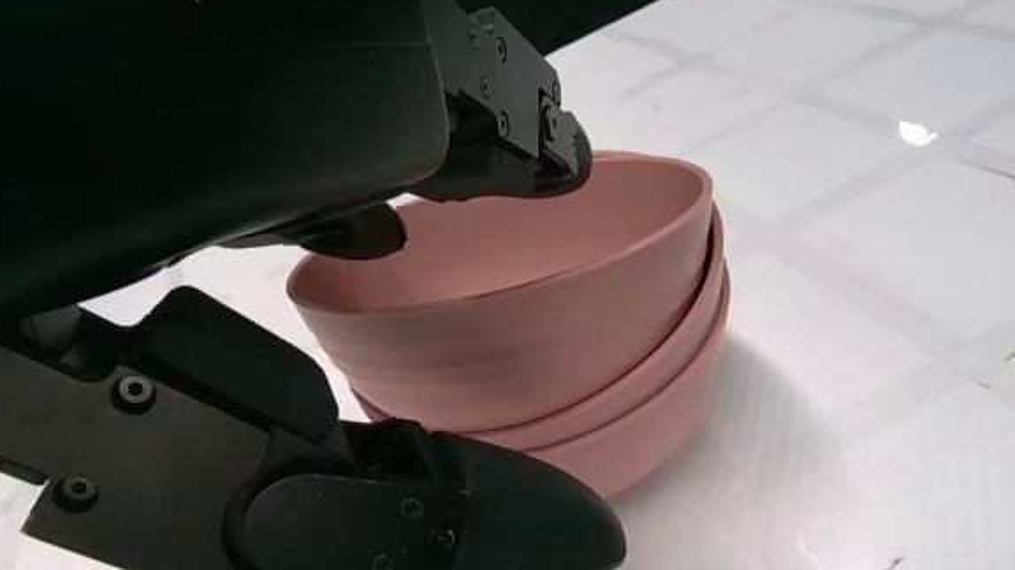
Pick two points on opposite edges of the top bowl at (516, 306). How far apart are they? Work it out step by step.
Actual span ≈ 9.4 cm
Opposite edges: (323, 346), (705, 256)
Span in the image = √((705 - 323)² + (346 - 256)²) = 392 px
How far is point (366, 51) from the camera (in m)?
0.072
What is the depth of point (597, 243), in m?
0.237
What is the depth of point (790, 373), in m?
0.235
